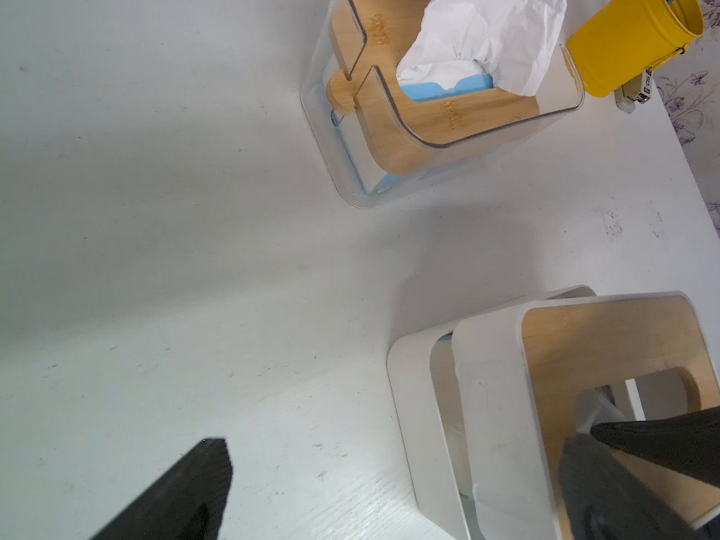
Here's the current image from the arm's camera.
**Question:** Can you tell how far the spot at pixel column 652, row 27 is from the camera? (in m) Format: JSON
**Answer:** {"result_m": 0.360}

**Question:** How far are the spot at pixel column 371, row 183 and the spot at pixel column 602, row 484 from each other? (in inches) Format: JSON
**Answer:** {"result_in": 8.9}

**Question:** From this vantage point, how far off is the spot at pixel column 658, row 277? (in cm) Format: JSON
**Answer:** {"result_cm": 43.6}

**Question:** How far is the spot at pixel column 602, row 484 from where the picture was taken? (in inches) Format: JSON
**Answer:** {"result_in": 3.0}

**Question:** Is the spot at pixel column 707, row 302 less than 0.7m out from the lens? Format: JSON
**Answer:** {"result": true}

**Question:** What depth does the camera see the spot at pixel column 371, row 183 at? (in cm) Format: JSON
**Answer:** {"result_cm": 27.1}

